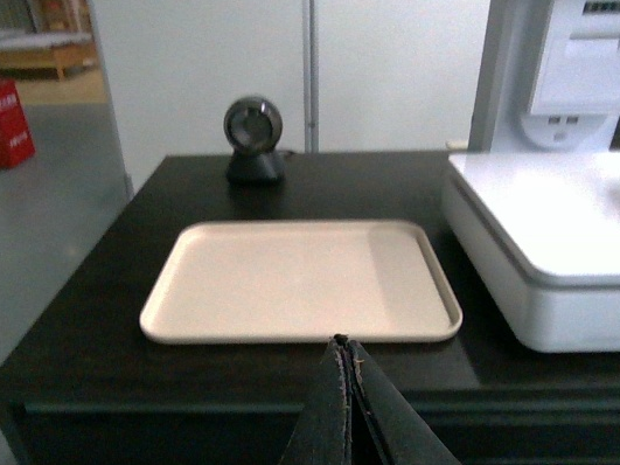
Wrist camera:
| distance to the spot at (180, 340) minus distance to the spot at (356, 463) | 13.2 inches. |
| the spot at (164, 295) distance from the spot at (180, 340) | 3.2 inches. |
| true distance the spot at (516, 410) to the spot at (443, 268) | 7.2 inches. |
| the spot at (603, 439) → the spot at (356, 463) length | 15.8 inches. |
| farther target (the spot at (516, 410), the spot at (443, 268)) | The spot at (443, 268). |
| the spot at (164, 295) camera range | 19.0 inches. |
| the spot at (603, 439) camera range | 15.2 inches. |
